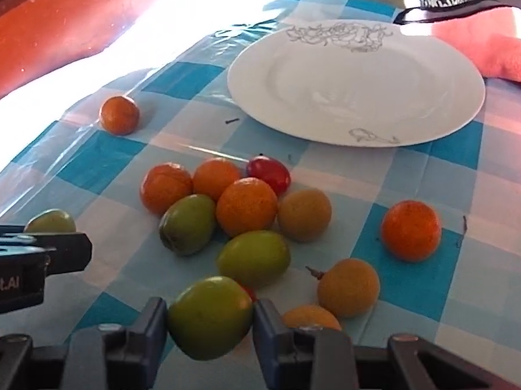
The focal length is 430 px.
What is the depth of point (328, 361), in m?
0.08
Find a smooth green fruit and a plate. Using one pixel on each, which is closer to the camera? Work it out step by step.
Smooth green fruit: at (208, 320), depth ≈ 13.5 cm
Plate: at (334, 81), depth ≈ 33.0 cm
Depths: 13.5 < 33.0
Closer to the camera: smooth green fruit
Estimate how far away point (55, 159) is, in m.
0.34
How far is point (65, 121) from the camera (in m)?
0.38
